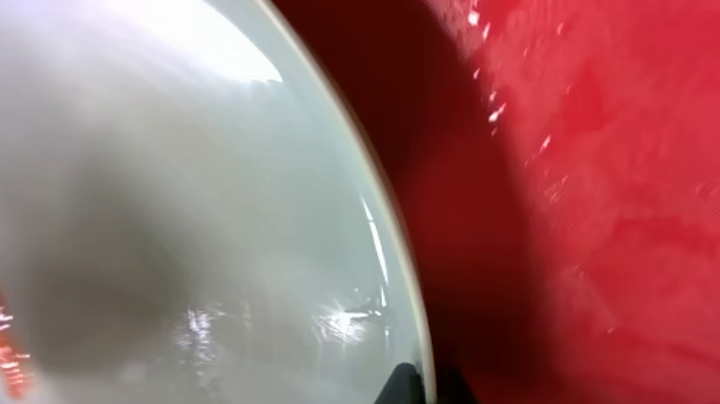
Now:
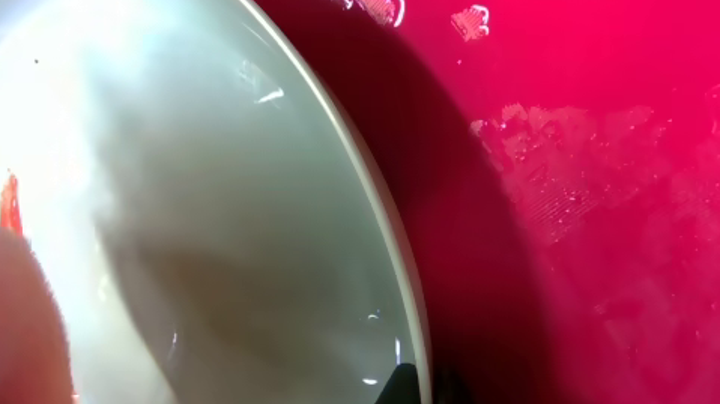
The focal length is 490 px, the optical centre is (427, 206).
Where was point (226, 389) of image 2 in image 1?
[137, 303]
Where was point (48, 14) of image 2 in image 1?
out of view
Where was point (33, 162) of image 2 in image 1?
out of view
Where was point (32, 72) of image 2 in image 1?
out of view
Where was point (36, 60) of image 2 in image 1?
out of view
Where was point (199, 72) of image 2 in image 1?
out of view
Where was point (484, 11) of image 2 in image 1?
out of view
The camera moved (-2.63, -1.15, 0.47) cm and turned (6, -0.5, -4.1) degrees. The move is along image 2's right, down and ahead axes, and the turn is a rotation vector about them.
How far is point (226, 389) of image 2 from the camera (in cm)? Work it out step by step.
Match in image 1: (137, 303)
Lens distortion: small
Corrected for the turn = (137, 303) rotated by (-6, 0.5, 4.1) degrees = (128, 335)
Shift in x = 128 - 226 = -98 px
Pixels from centre = 128 - 427 = -299 px
Depth = (focal length · move right - pixels from centre · move ahead) / shift = (490 · (-2.63) - (-299) · 0.47) / (-98) = (-1288.7 - (-140.53)) / (-98) = -1148.17 / (-98) = 11.7 cm
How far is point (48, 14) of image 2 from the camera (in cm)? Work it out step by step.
Match in image 1: out of view, so can't triangulate
Depth ≈ 11.5 cm
